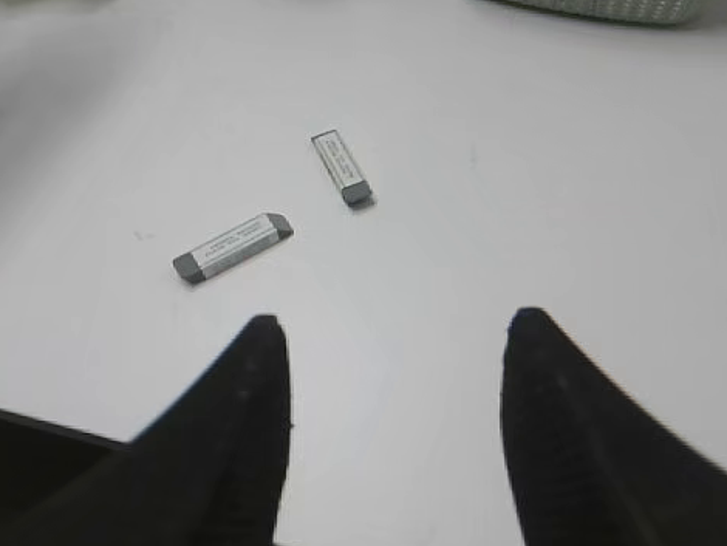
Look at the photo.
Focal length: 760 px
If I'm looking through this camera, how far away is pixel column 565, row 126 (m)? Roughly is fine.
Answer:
0.43 metres
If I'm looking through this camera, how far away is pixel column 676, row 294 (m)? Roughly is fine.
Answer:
0.37 metres
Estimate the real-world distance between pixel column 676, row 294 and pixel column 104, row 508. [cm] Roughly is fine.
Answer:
34 centimetres
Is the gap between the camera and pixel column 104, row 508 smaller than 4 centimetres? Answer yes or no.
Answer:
No
